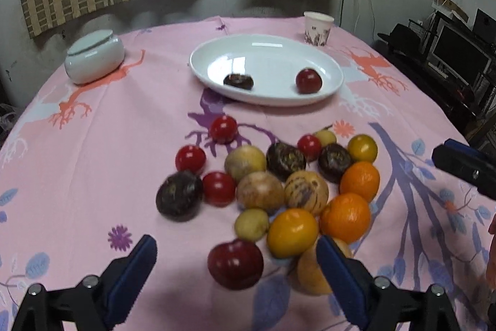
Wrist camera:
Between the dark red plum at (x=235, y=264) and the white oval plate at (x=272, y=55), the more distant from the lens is the white oval plate.
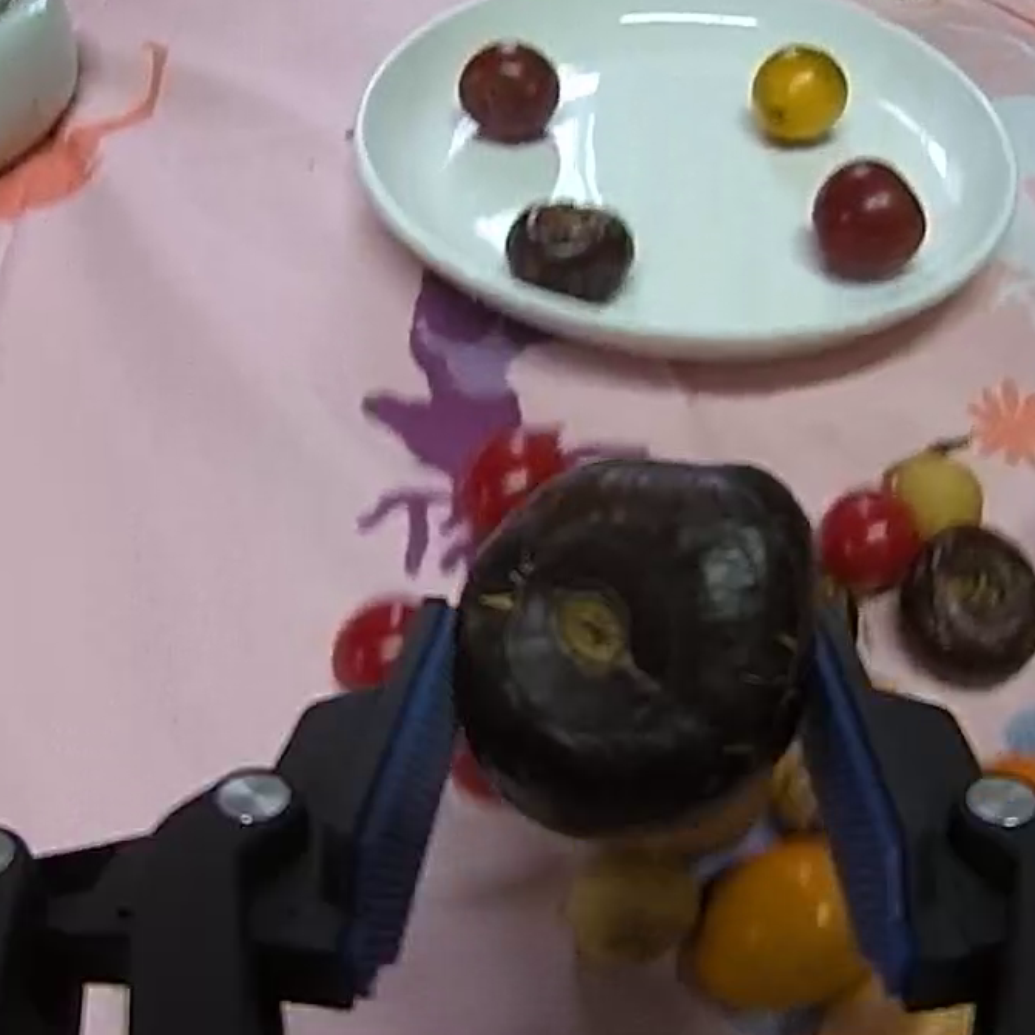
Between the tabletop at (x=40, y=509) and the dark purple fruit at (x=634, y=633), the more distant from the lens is the tabletop.
